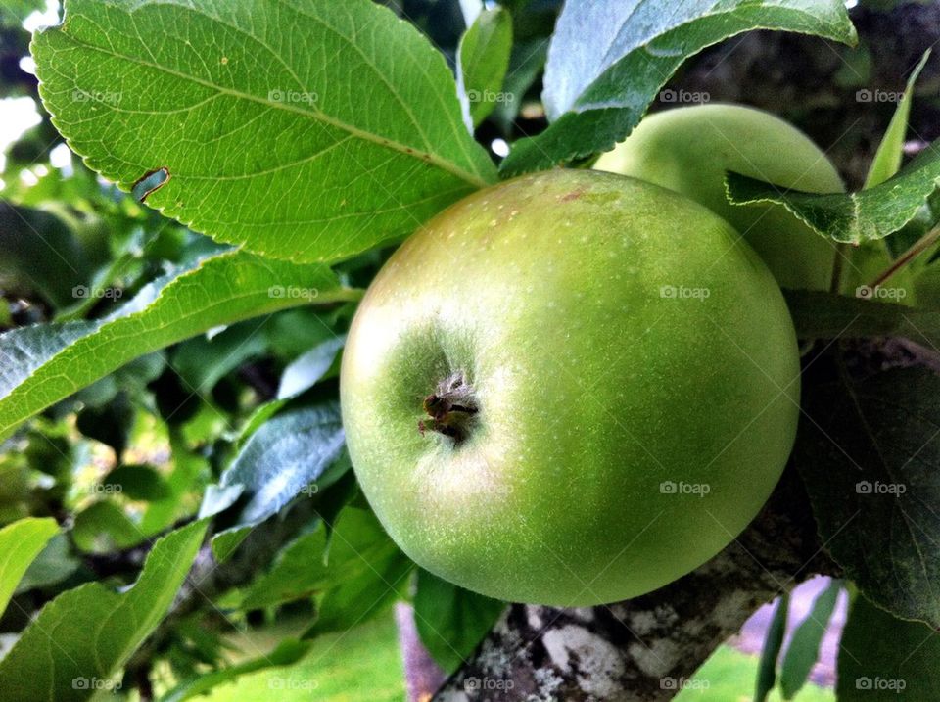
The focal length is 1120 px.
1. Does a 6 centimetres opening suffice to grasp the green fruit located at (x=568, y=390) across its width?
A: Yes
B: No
B
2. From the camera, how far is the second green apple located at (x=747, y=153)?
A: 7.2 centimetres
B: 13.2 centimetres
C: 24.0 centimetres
C
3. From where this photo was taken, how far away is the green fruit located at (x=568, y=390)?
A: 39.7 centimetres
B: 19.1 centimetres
B
